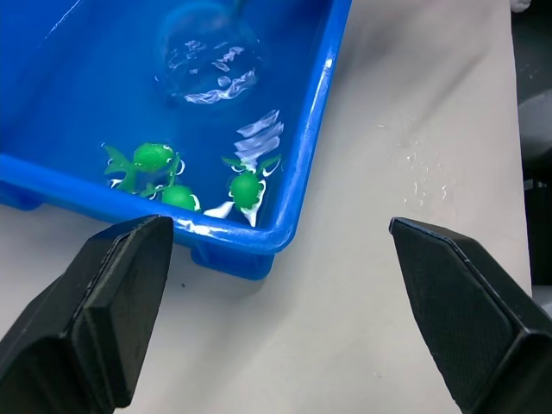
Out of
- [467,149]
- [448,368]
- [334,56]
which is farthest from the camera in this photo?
[467,149]

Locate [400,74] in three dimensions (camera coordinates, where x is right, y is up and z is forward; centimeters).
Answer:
(10.3, 10.9, 26.7)

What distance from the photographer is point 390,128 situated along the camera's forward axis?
0.810 ft

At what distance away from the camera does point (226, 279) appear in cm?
18.9

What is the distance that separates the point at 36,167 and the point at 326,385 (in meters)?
0.17

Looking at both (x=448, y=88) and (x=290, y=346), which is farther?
(x=448, y=88)

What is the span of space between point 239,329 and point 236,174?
0.09 metres

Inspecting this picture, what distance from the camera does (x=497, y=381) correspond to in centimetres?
5.8

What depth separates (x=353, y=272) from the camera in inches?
7.87

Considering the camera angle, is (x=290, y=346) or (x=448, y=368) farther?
(x=290, y=346)

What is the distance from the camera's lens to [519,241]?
0.713ft

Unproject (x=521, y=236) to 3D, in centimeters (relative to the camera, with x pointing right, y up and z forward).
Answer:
(16.4, -1.7, 21.9)

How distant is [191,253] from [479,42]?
298 millimetres

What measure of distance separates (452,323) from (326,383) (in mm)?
127

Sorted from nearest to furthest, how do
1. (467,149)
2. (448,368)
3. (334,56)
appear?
(448,368)
(334,56)
(467,149)

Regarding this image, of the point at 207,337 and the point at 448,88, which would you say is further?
the point at 448,88

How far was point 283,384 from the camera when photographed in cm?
17.4

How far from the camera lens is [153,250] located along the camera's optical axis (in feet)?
0.27

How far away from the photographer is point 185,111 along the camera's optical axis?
0.706ft

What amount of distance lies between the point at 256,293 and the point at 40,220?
0.13m

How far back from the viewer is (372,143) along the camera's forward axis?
24.0cm

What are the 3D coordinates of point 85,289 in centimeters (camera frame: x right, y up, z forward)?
(-3.2, -1.4, 5.9)

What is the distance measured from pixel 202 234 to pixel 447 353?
8.9 centimetres
